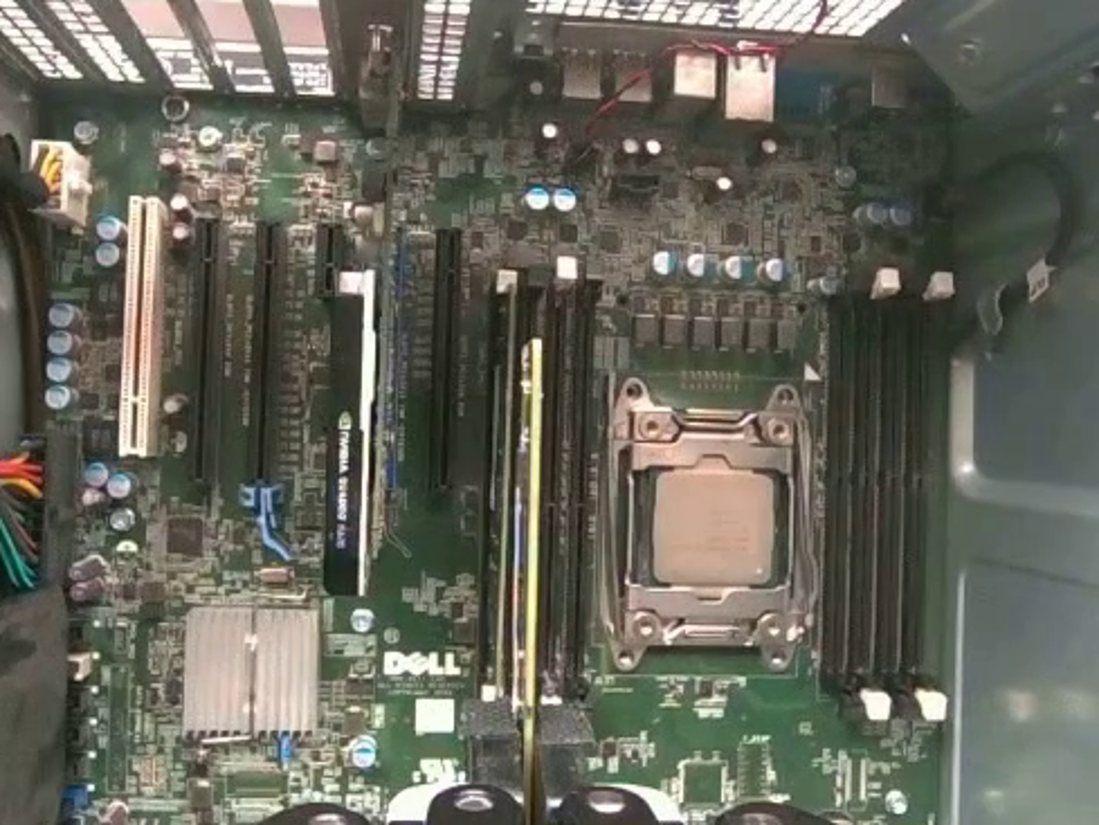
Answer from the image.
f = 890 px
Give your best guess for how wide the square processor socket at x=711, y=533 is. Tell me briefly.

Close to 4.4 centimetres.

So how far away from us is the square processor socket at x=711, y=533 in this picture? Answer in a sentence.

The square processor socket at x=711, y=533 sits about 31.1 centimetres away.

